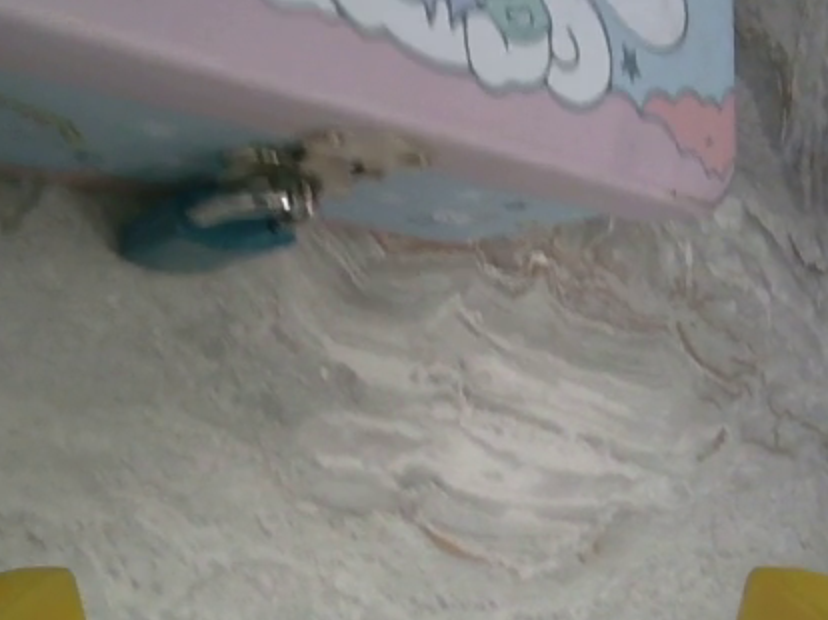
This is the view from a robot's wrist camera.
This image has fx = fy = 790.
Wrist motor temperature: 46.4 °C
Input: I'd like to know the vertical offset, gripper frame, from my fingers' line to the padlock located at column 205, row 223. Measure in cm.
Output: 2.9cm up.
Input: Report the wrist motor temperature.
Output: 46.4 °C
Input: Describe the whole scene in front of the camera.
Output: A pink and light blue box with cartoon artwork rests on a grey, streaky, stone-patterned surface. A metal clasp on its side holds what looks like a small teal padlock. Two yellow gripper tips show in the bottom corners.
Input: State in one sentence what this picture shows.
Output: The picture shows part of a pastel cartoon-decorated box with a metal clasp and a teal lock-like object, seen from above on a mottled grey surface.
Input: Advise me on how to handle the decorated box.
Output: Grip it gently by its sides, keeping clear of the metal clasp.
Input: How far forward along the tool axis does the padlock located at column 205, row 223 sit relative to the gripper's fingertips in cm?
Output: Around 5.6cm.
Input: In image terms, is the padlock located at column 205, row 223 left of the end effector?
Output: Yes.
